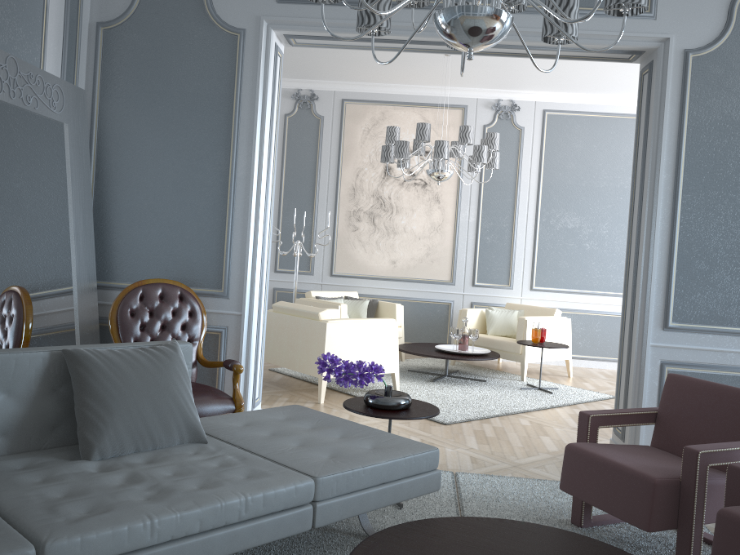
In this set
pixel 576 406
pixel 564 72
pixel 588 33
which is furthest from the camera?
pixel 564 72

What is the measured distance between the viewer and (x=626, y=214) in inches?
287

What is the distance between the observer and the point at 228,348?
3.91 metres

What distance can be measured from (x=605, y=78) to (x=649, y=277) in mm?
3420

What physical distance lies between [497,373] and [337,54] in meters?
3.18

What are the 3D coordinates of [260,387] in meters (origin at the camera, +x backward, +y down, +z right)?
(-4.15, 0.63, -0.63)

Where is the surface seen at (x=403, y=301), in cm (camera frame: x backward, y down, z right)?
(-748, 25, 35)

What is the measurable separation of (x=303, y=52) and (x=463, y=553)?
522cm

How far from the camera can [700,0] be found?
12.0ft

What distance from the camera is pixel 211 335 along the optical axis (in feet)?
12.8

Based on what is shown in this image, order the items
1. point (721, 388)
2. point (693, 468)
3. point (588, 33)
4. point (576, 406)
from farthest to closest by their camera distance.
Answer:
point (576, 406) → point (588, 33) → point (721, 388) → point (693, 468)

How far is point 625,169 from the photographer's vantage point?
286 inches

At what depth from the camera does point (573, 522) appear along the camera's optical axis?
2.91 metres

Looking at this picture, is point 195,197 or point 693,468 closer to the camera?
point 693,468

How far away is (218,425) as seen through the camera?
8.79ft

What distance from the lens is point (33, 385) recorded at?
223cm

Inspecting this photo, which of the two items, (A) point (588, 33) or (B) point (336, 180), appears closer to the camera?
(A) point (588, 33)

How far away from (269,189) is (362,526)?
204cm

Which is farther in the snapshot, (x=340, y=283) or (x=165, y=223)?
(x=340, y=283)

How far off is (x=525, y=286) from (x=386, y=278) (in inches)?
56.1

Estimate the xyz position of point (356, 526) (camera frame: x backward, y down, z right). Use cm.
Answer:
(-274, 94, -5)

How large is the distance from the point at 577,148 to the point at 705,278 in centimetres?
383

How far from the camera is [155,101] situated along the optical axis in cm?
389
